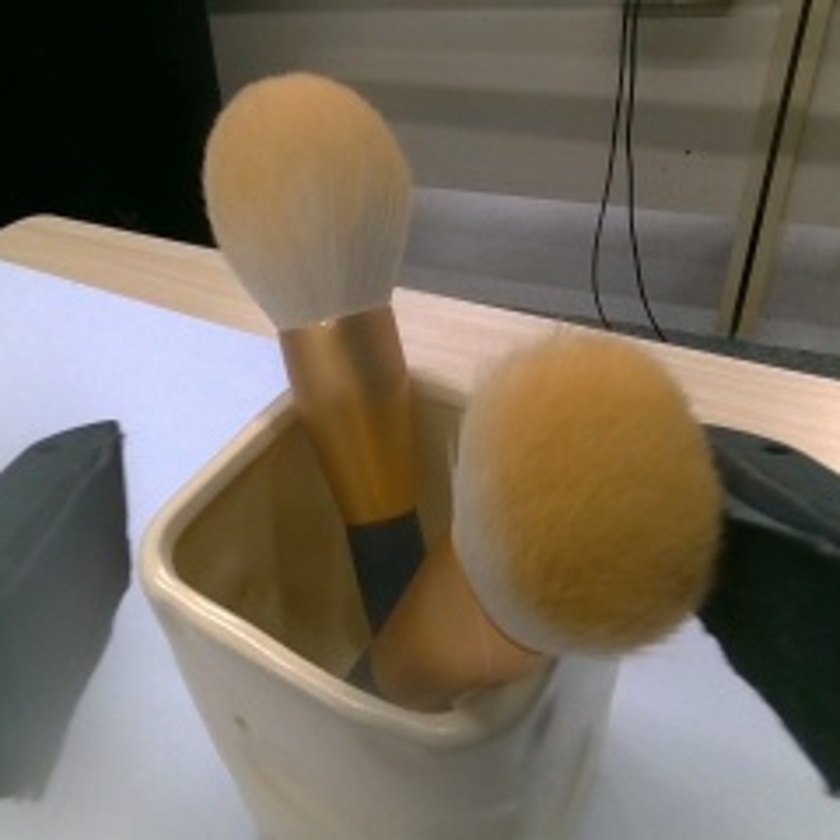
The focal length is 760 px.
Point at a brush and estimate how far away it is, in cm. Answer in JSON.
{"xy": [565, 568], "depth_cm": 7.7}
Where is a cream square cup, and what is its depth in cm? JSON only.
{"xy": [351, 768], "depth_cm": 12.9}
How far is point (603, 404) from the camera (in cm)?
8.1
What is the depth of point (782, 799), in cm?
19.7
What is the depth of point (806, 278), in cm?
129.9
